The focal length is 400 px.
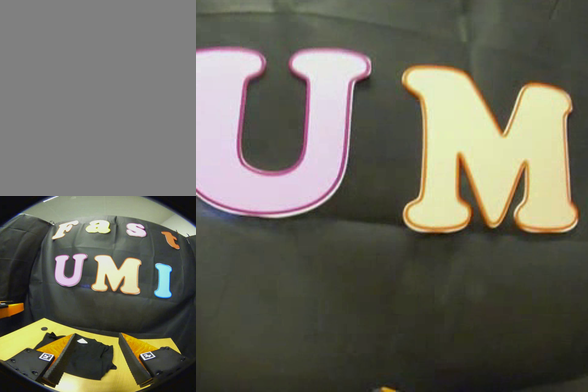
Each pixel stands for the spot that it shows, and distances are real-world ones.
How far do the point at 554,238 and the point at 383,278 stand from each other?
32.2 cm

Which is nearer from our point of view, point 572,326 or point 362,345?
point 362,345

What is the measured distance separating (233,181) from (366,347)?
354 millimetres

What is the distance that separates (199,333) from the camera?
0.500 m

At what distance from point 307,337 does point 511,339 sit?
35.5 centimetres

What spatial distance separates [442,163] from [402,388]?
41.8 cm

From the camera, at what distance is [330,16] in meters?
0.574

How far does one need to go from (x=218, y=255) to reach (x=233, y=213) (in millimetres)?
76

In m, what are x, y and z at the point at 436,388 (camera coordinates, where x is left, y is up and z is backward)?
(-0.099, -0.367, -0.587)

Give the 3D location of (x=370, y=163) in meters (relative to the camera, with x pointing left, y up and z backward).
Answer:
(0.030, 0.054, -0.568)

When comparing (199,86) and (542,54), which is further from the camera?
(542,54)

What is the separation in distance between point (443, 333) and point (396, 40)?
540mm

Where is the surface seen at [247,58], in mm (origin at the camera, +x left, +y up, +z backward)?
(213, 249, -540)

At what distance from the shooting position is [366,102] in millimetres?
572

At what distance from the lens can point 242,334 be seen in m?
0.513

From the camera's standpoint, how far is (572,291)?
2.134 feet

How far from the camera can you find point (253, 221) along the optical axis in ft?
1.726

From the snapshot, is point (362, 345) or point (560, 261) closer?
point (362, 345)

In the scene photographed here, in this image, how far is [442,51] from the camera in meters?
0.616

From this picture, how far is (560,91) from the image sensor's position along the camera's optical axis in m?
0.672

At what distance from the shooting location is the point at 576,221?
0.662 m
